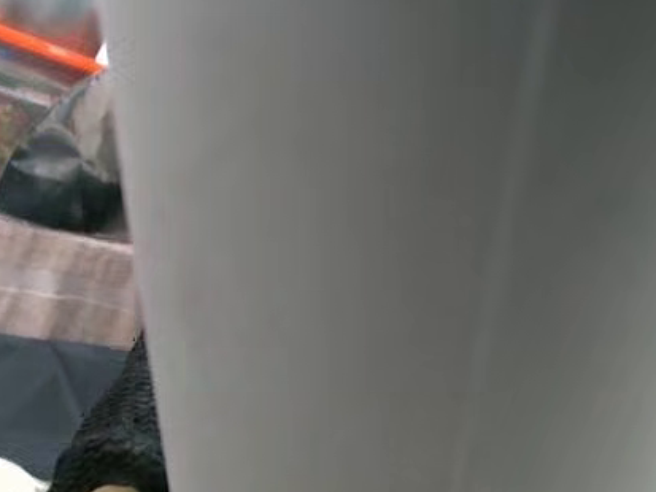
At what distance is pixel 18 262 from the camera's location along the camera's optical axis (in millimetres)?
990

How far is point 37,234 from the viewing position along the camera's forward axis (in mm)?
1001

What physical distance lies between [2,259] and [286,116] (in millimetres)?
1068

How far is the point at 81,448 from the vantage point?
0.232ft

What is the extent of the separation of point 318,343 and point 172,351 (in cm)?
1.5

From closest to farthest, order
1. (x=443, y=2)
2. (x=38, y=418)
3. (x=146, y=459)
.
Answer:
1. (x=443, y=2)
2. (x=146, y=459)
3. (x=38, y=418)

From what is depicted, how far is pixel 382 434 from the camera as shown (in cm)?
5.0

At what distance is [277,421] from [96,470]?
3.0 centimetres

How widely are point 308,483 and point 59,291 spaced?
1.067m

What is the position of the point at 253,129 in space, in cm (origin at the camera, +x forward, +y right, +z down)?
(4.3, -0.5, -0.8)

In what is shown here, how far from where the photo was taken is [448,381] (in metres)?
0.047

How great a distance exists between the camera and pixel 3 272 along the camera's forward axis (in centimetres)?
98.1

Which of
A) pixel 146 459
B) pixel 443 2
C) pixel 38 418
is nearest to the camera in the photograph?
pixel 443 2

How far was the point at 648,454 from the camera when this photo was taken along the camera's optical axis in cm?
5.1

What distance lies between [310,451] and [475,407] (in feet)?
0.045

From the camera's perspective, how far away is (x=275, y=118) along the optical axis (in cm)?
4.2

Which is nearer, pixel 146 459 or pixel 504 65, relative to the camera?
pixel 504 65

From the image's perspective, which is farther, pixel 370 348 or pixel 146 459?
pixel 146 459

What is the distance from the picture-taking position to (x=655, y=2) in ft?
0.124

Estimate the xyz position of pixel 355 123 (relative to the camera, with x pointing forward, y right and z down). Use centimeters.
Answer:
(4.1, 0.2, -0.8)

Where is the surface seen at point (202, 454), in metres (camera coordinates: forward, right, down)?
(0.058, -0.011, 0.019)

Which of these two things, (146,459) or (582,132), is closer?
(582,132)
